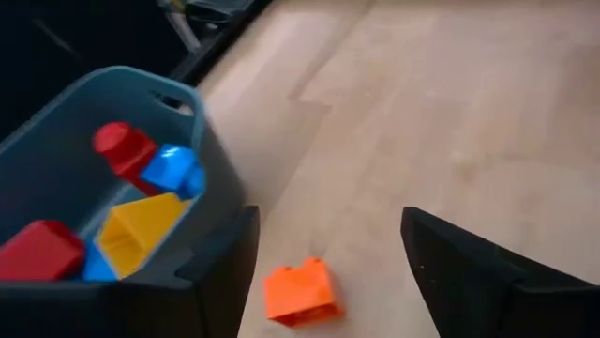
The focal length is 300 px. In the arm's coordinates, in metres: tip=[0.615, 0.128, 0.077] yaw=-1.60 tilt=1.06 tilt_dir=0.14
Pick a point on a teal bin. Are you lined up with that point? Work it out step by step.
Teal bin: pixel (113, 189)
Spot straight below the gripper: (358, 287)
Error right in the picture ≈ -0.191 m
Error up in the picture ≈ 0.092 m
Picture right, in the arm's axes = (cos(yaw), sin(yaw)) = (cos(-1.60), sin(-1.60)) = (-0.029, -1.000)
Picture up, in the arm's axes = (-sin(yaw), cos(yaw)) = (1.000, -0.029)
Move = error right * picture right + error up * picture up = -0.191 * (-0.029, -1.000) + 0.092 * (1.000, -0.029) = (0.098, 0.188) m
New position = tip + move = (0.615, 0.128) + (0.098, 0.188) = (0.713, 0.316) m
Distance to move = sqrt(0.098^2 + 0.188^2) = 0.212 m
Lined up (within 0.02 m)? 0.212 >= 0.02, so no
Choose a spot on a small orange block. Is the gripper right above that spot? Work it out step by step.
Small orange block: pixel (298, 291)
Spot straight below the gripper: (358, 287)
Error right in the picture ≈ -0.026 m
Error up in the picture ≈ -0.007 m
Picture right, in the arm's axes = (cos(yaw), sin(yaw)) = (cos(-1.60), sin(-1.60)) = (-0.029, -1.000)
Picture up, in the arm's axes = (-sin(yaw), cos(yaw)) = (1.000, -0.029)
Move = error right * picture right + error up * picture up = -0.026 * (-0.029, -1.000) + (-0.007) * (1.000, -0.029) = (-0.006, 0.026) m
New position = tip + move = (0.615, 0.128) + (-0.006, 0.026) = (0.609, 0.154) m
Distance to move = sqrt((-0.006)^2 + 0.026^2) = 0.027 m
Lined up (within 0.02 m)? 0.027 >= 0.02, so no
